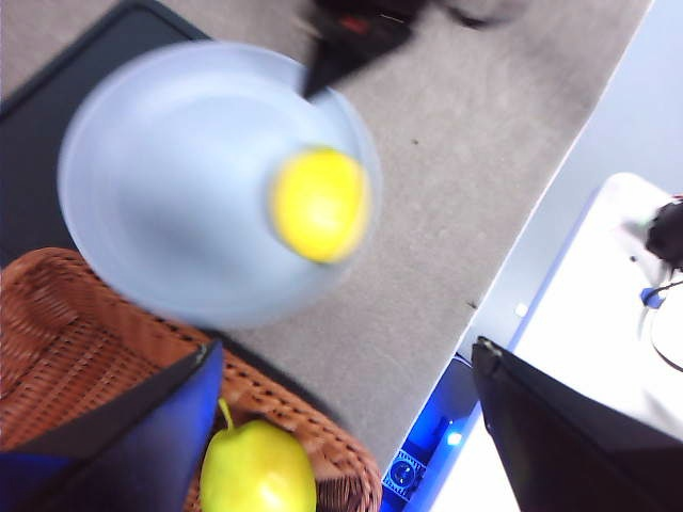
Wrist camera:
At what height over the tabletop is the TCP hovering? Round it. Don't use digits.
Twenty-six centimetres
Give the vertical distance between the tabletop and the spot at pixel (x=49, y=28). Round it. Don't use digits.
Zero centimetres
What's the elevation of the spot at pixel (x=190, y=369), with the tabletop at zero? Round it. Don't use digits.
Thirty centimetres
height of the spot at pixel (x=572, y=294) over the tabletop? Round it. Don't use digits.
Zero centimetres
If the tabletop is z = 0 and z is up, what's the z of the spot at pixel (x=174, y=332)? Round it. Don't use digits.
Six centimetres
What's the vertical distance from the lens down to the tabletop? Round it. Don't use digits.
Forty centimetres
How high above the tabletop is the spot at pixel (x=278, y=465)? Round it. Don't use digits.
Seven centimetres
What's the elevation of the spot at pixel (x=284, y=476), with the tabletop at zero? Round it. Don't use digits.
Seven centimetres
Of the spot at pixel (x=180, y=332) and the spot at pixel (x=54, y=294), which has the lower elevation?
The spot at pixel (x=54, y=294)
